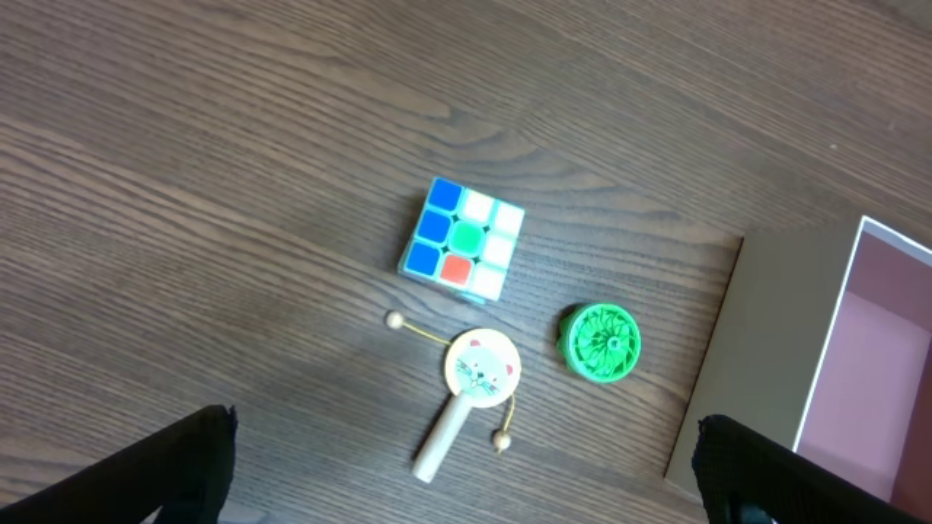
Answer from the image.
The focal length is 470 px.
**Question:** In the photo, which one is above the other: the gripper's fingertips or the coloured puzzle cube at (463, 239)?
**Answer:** The coloured puzzle cube at (463, 239) appears above the gripper's fingertips in the photo.

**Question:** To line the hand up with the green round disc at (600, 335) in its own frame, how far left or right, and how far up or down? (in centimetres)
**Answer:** It's 8.6 centimetres to the right and 10.6 centimetres down in the gripper's frame.

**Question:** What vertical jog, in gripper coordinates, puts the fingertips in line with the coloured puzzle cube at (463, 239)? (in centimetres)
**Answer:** Move the gripper 3.2 centimetres down.

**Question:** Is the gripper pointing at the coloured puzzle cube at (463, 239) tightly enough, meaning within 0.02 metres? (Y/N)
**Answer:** N

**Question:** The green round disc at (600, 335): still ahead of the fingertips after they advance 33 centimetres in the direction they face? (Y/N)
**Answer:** N

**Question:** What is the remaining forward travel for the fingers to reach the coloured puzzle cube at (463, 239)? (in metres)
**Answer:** Around 0.171 metres forward.

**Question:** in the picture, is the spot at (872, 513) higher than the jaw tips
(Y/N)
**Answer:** N.

